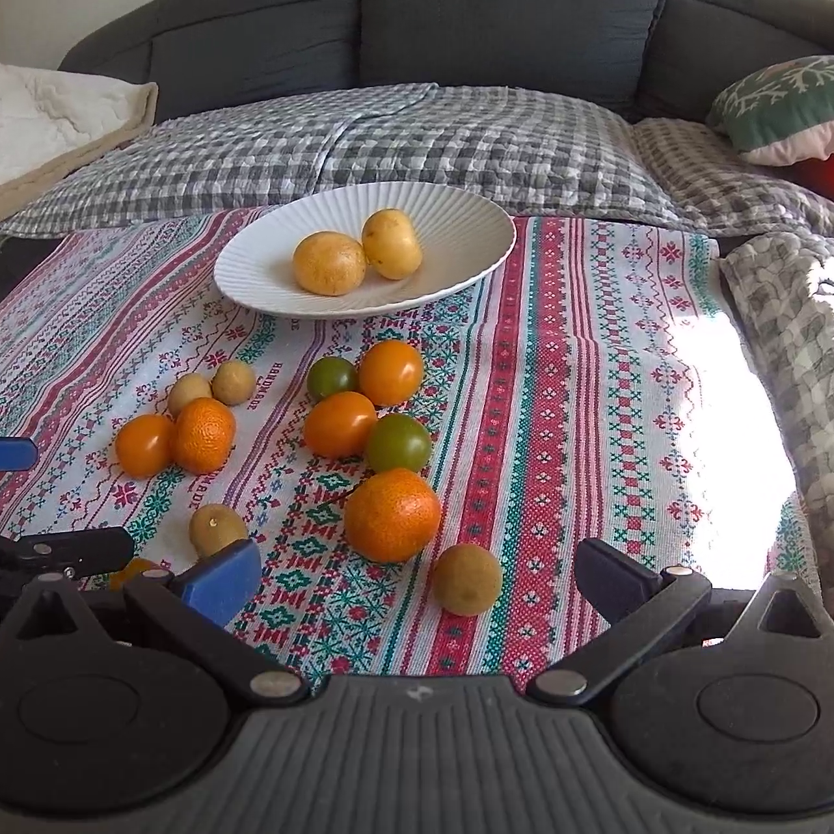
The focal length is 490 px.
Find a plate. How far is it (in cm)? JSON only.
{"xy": [466, 233], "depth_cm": 33.4}
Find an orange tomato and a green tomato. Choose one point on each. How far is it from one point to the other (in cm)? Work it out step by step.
Orange tomato: at (144, 438), depth ≈ 22.2 cm
Green tomato: at (397, 442), depth ≈ 21.1 cm
Difference across the image ≈ 13.2 cm
Depth difference = 22.2 − 21.1 = 1.1 cm
Straight-line distance = √(difference across the image² + depth difference²) = √(13.2² + 1.1²) = 13.2 cm
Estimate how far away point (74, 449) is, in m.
0.240
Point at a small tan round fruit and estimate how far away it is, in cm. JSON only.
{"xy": [328, 259], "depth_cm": 29.9}
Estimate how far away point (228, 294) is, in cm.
27.2
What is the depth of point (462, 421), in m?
0.242
